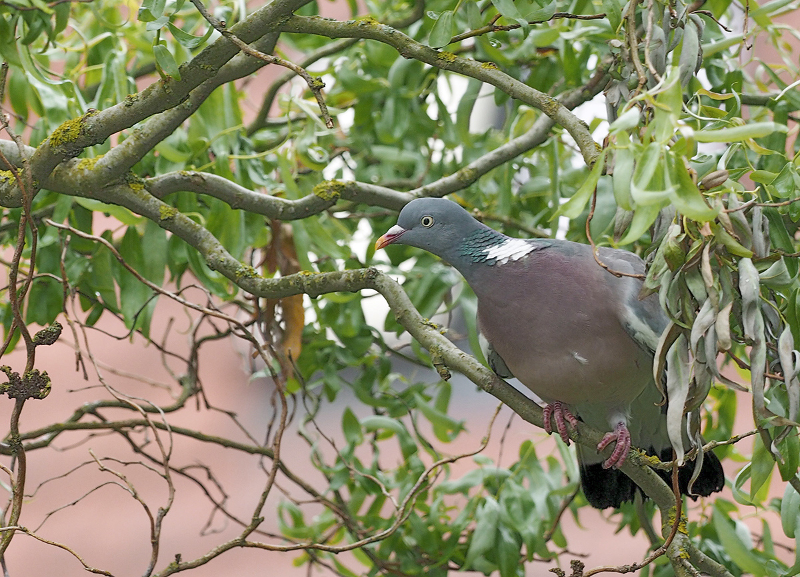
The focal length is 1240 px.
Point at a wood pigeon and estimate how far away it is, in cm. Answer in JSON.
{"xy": [565, 337], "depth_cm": 113.1}
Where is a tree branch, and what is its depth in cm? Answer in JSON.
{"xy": [451, 65], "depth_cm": 103.3}
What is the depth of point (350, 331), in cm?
142.0
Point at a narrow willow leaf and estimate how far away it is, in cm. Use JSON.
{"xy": [676, 393], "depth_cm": 84.6}
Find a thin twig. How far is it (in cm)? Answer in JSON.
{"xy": [515, 26], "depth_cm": 102.1}
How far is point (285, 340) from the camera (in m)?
1.37
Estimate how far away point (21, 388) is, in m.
0.97
